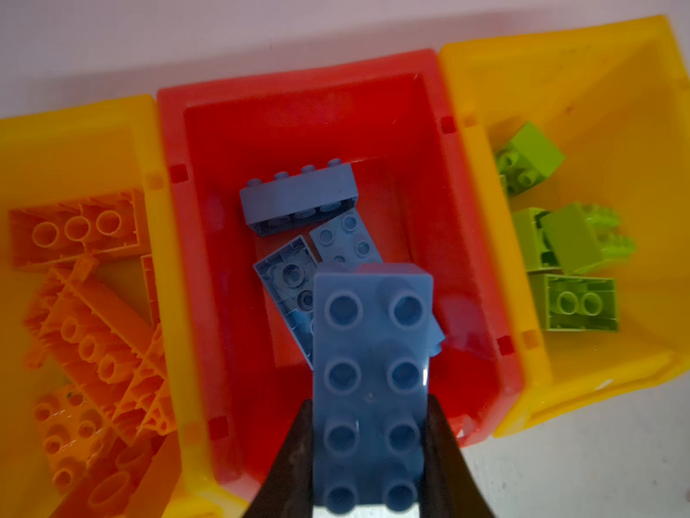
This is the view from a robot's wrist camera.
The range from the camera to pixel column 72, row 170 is 14.1 centimetres.
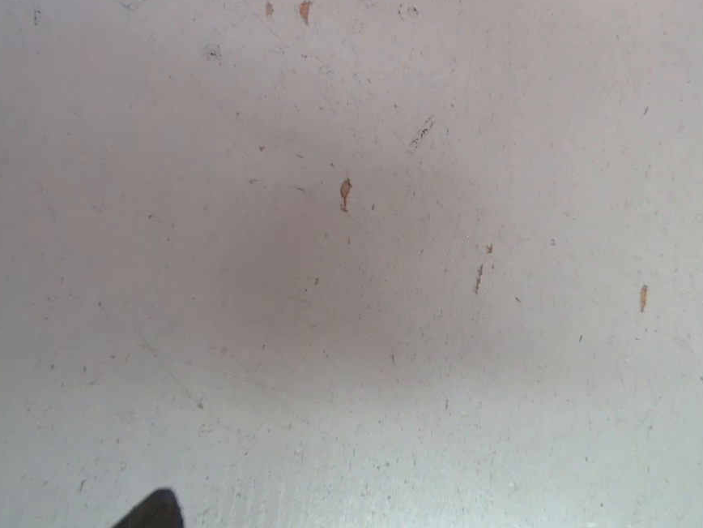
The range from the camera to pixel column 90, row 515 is 18.4 centimetres.
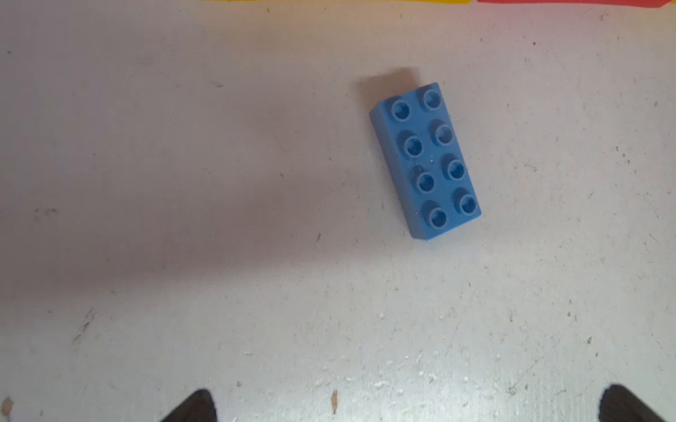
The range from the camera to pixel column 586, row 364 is 20.1 centimetres.
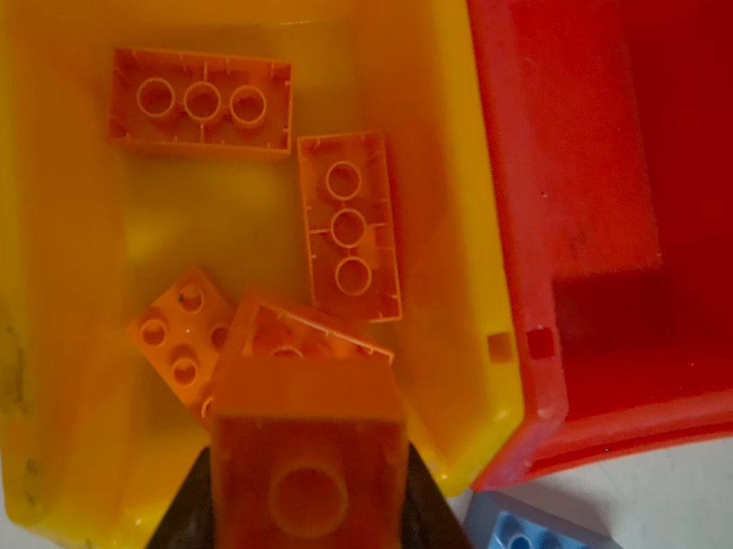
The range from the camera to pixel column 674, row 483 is 23.4 centimetres.
